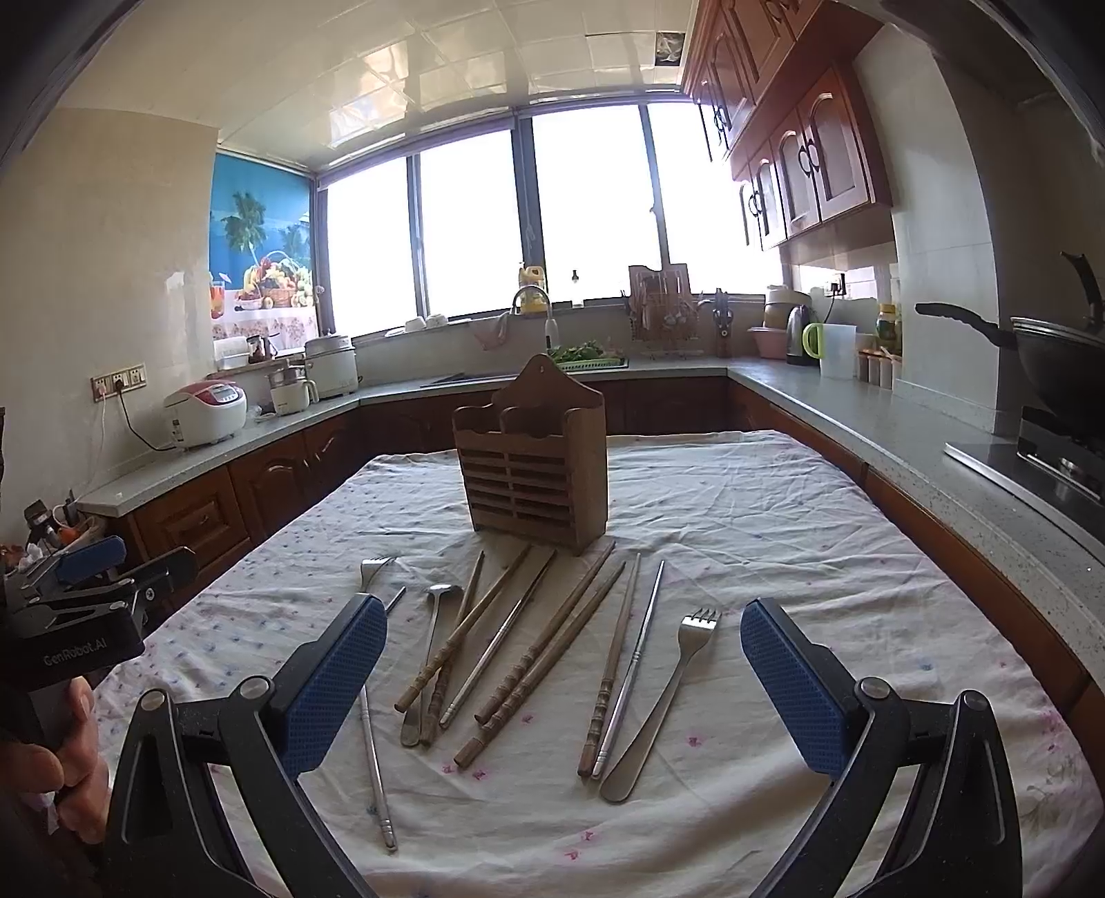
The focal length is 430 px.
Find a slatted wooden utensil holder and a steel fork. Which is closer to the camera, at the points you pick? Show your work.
Slatted wooden utensil holder: pixel (531, 450), depth ≈ 39.4 cm
Steel fork: pixel (696, 628), depth ≈ 26.3 cm
Comparison: 26.3 < 39.4
Closer: steel fork
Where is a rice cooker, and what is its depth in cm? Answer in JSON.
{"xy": [205, 413], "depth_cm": 100.6}
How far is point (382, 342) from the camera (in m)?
2.093
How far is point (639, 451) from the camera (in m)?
0.689
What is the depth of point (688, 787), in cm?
16.3
